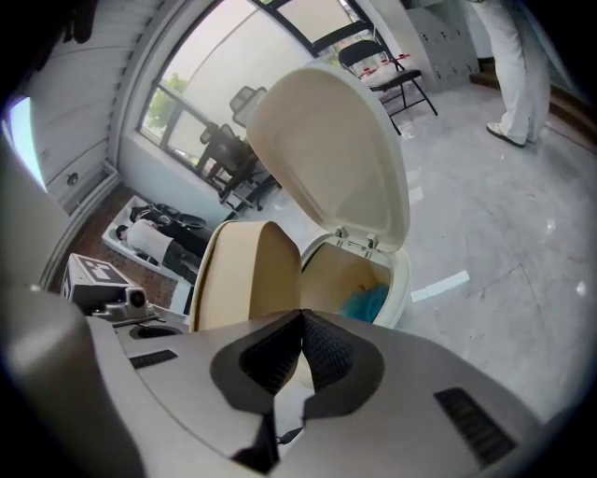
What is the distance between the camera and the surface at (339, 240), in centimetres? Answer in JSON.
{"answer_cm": 26.3}

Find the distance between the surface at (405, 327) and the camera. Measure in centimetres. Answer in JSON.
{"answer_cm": 37.3}

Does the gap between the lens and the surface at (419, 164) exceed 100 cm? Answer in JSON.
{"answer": false}

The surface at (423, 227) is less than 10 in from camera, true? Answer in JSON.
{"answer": false}

